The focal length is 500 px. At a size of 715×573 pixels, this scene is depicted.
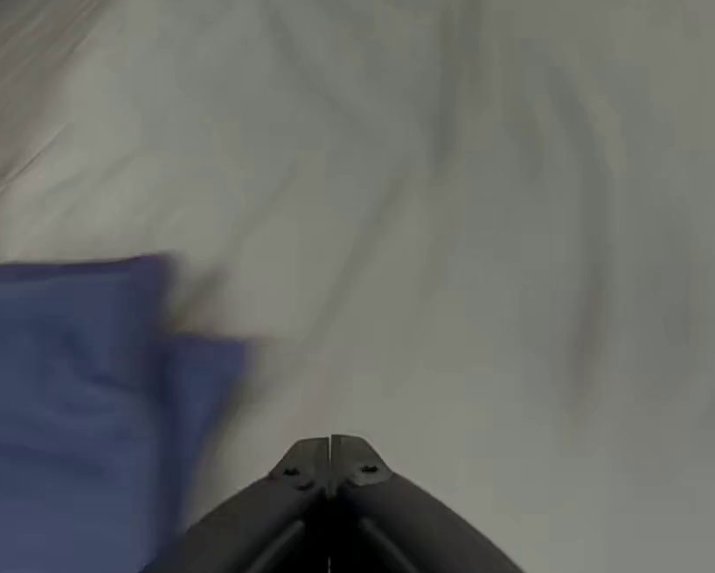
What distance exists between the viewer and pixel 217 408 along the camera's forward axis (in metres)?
0.26

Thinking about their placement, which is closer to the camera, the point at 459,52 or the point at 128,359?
the point at 128,359

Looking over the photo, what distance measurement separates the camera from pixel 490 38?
43.1 cm

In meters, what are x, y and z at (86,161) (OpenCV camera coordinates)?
(-0.204, -0.091, 0.329)

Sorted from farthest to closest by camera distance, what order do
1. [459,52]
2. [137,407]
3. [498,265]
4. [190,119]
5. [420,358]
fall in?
1. [459,52]
2. [190,119]
3. [498,265]
4. [420,358]
5. [137,407]

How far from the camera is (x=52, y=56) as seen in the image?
1.272 feet

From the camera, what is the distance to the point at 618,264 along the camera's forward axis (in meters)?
0.32

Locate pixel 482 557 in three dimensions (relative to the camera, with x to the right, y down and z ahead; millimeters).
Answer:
(19, 41, 67)

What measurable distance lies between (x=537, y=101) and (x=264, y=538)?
0.41 metres

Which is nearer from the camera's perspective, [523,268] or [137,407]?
[137,407]

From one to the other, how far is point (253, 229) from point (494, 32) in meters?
0.32

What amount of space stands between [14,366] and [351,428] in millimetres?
192

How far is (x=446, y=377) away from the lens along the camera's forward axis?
0.905ft

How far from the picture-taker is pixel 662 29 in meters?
0.49

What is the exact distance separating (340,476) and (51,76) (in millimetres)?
458

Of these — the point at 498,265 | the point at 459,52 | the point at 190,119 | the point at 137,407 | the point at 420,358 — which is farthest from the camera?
the point at 459,52

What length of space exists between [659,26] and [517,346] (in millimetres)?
502

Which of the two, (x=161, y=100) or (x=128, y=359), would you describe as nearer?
(x=128, y=359)

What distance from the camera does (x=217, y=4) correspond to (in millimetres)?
432

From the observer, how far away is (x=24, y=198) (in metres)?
0.31

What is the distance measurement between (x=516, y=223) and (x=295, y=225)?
150 mm

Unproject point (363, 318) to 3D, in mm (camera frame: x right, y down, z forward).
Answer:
(3, 19, 288)

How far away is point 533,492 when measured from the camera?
24.8cm
